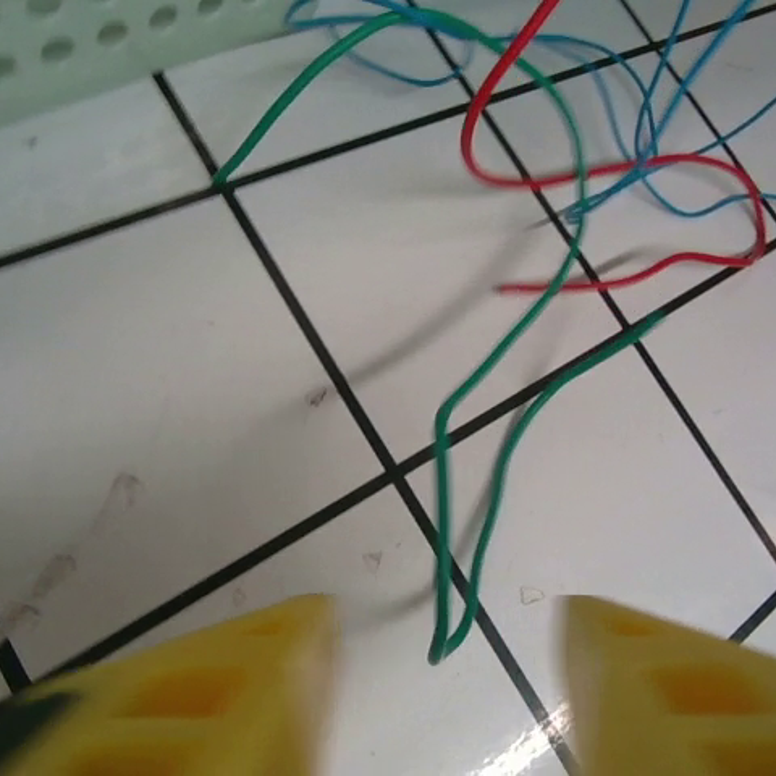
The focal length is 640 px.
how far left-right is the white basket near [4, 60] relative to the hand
left by 10.8 cm
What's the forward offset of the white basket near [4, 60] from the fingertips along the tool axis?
10.5 cm
